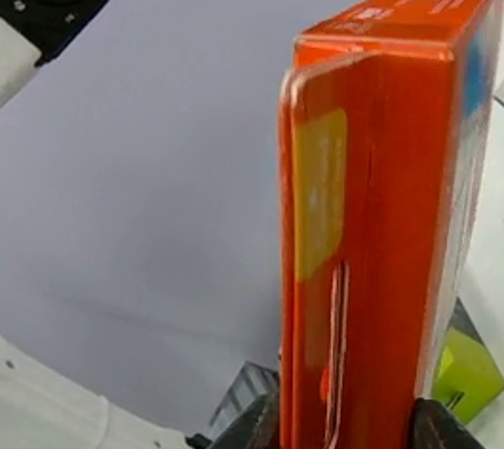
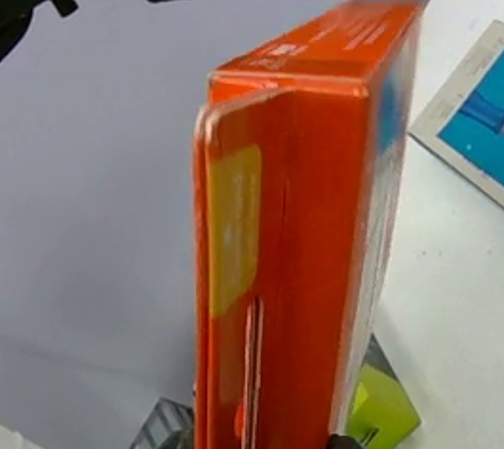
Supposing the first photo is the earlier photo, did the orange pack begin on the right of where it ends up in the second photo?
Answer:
Yes.
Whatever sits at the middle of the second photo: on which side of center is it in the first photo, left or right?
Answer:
Right.
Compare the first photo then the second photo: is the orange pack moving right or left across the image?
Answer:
Left.
